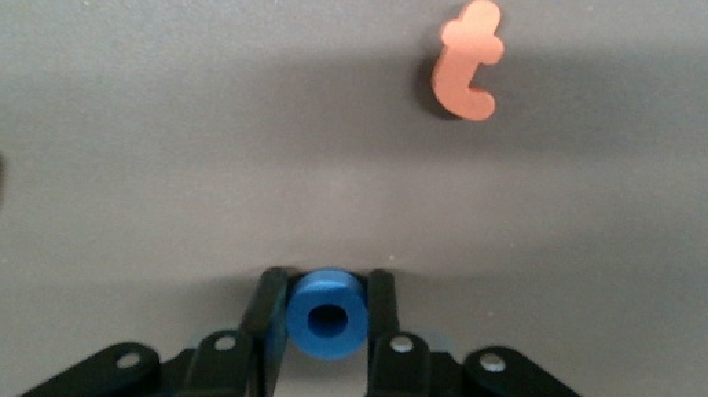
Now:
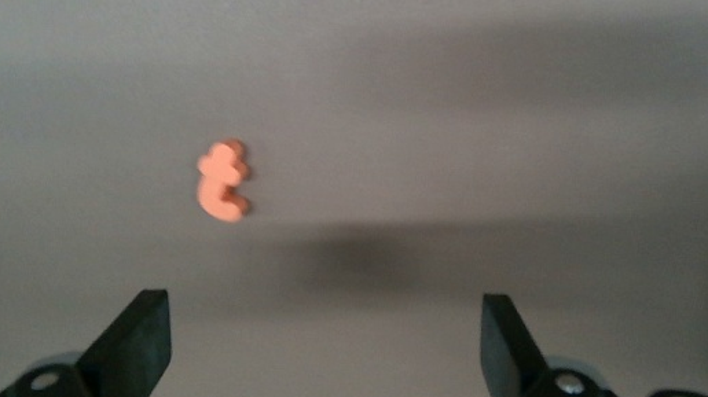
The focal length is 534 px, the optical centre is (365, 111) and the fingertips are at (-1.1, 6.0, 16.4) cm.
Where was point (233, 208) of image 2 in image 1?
[488, 102]
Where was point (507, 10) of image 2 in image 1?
out of view
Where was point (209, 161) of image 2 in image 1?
[459, 26]
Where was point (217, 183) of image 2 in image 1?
[469, 61]
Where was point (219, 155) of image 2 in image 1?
[474, 17]
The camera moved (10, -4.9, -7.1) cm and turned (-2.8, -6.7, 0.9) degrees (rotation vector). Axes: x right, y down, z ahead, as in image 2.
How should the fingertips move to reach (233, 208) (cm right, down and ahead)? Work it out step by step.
In image 1: (488, 102)
Lens distortion: small
Without the rotation = (488, 102) rotated by (2.8, 6.7, -0.9) degrees = (556, 73)
Disparity in x = 556 − 233 = 323 px
Pixels from centre = 556 − 365 = 191 px
Depth = (focal length × move right − pixels from centre × move ahead) ÷ disparity = (534 × 10 − 191 × (-7.1)) ÷ 323 = (5340 − (-1356.1)) ÷ 323 = 6696.1 ÷ 323 = 20.7 cm
Right of the camera = (x − centre x) × depth ÷ focal length = (233 − 365) × 20.7 ÷ 534 = -5.1 cm
Down from the camera = (y − centre y) × depth ÷ focal length = (208 − 111) × 20.7 ÷ 534 = 3.8 cm
From the fingertips = (right, down, depth) − fingertips = (-5.1, 3.8, 20.7) − (-1.1, 6.0, 16.4) = (-4.0, -2.2, 4.3) cm
Between the fingers? no
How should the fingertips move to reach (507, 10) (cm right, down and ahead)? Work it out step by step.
In image 1: out of view, so can't triangulate
Depth by eye ≈ 18.4 cm
Right of the camera = (x − centre x) × depth ÷ focal length = (507 − 365) × 18.4 ÷ 534 = 4.9 cm
Down from the camera = (y − centre y) × depth ÷ focal length = (10 − 111) × 18.4 ÷ 534 = -3.5 cm
From the fingertips = (right, down, depth) − fingertips = (4.9, -3.5, 18.4) − (-1.1, 6.0, 16.4) = (6.0, -9.5, 2.0) cm
Between the fingers? no
